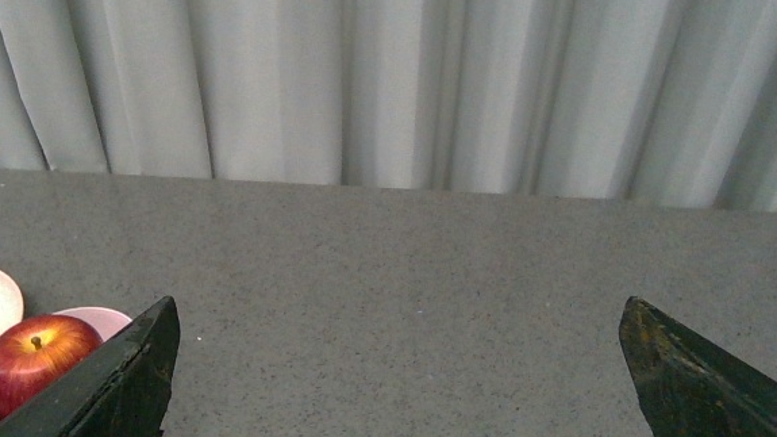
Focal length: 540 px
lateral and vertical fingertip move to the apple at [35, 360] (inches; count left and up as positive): +8, -8
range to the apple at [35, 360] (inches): 14
